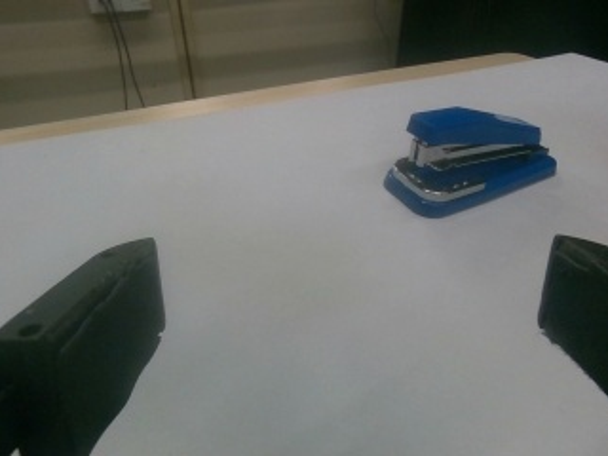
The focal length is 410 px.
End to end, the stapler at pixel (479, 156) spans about 117 mm.
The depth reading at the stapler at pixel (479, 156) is 287 mm.
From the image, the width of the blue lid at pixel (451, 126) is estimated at 22 mm.
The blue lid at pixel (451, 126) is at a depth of 256 mm.
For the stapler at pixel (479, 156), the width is 67 mm.
